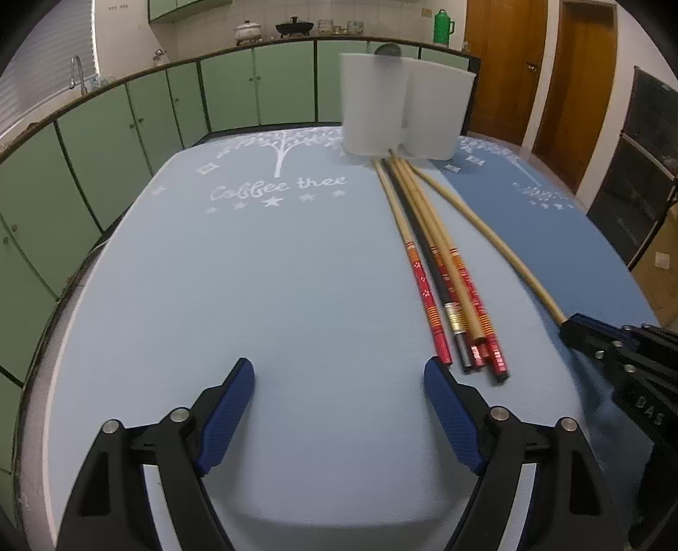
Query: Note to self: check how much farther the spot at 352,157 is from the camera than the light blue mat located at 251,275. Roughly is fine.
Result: approximately 12 cm
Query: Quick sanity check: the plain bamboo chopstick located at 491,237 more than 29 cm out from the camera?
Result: nope
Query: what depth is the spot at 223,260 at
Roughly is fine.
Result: approximately 17 cm
